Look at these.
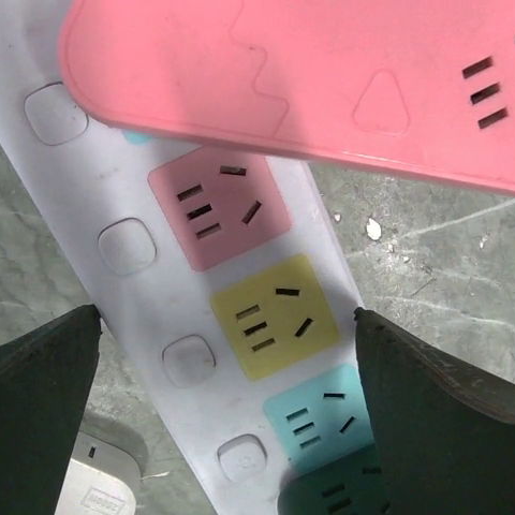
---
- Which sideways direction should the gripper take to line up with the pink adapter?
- right
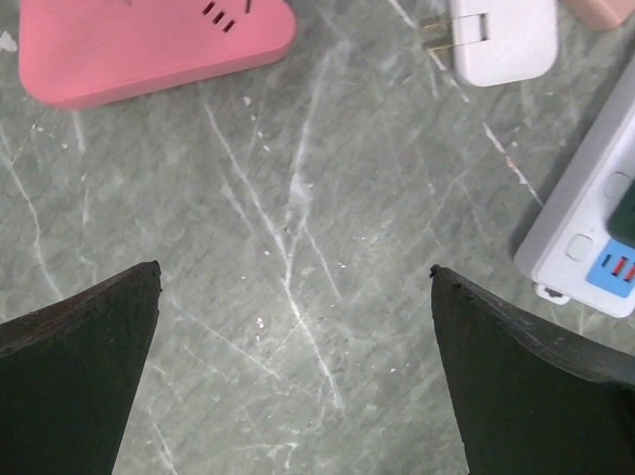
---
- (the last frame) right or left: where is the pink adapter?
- left
